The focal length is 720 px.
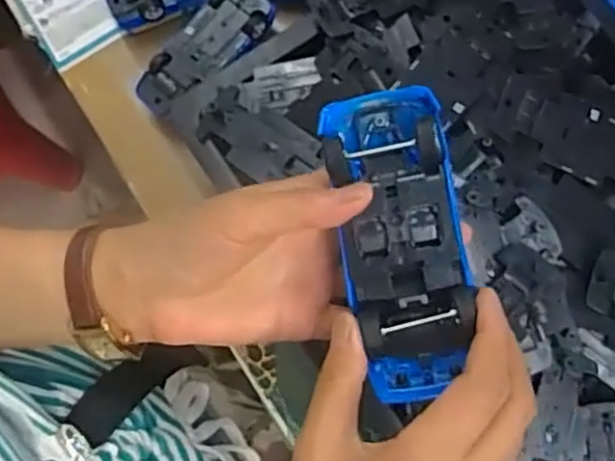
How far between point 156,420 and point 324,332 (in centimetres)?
10.8

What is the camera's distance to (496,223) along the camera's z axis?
1.528ft

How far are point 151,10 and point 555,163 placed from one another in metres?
0.351

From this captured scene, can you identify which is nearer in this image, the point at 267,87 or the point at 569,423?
the point at 569,423

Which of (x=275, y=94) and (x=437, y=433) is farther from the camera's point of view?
(x=275, y=94)

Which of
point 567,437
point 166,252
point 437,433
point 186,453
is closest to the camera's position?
point 437,433

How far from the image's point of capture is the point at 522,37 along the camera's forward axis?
0.494 metres

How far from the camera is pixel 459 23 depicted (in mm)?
503

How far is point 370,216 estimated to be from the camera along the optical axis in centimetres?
30.6

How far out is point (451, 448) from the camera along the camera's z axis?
0.262m

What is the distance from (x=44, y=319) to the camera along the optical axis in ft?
1.058

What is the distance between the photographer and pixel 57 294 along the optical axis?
1.057 feet

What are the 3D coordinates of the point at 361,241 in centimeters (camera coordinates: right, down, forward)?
(2.3, 0.5, 30.8)

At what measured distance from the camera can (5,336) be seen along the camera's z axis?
0.323m

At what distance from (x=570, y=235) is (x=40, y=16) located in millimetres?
490

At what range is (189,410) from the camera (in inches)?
16.32

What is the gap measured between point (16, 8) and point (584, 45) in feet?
1.601

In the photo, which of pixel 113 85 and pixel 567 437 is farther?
pixel 113 85

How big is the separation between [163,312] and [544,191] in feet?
0.943

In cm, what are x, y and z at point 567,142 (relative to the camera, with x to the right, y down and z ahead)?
(17.7, -6.0, 48.2)

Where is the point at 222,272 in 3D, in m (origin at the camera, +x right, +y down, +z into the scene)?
(-0.035, 0.017, 0.300)

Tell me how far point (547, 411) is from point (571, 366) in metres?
0.034

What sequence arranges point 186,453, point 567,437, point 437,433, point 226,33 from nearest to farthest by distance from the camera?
point 437,433 → point 186,453 → point 567,437 → point 226,33
